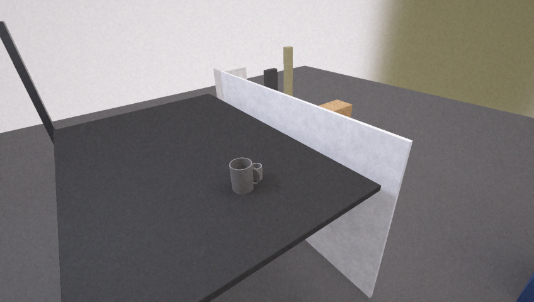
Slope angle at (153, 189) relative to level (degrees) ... 0°
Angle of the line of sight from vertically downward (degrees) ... 60°
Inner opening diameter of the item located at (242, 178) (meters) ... 0.084 m
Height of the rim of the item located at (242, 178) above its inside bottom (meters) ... 0.117 m
